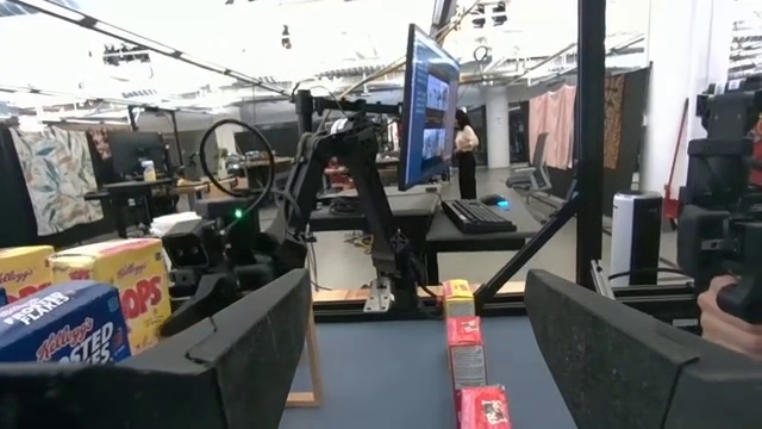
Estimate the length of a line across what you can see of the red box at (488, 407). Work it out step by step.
Actual span ≈ 4.2 cm
Endpoints: (460, 407), (507, 407)
Apparent span = 507 - 460 = 47 px
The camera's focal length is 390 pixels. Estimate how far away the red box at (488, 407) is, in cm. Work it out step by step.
Distance from the camera = focal length · actual span / apparent span = 390 · 4.2 / 47 = 34.9 cm
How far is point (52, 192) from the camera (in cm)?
484.7
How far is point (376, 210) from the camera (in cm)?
70.1
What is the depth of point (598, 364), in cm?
7.6
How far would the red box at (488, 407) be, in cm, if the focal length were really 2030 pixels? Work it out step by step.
Distance from the camera = focal length · actual span / apparent span = 2030 · 4.2 / 47 = 181.4 cm
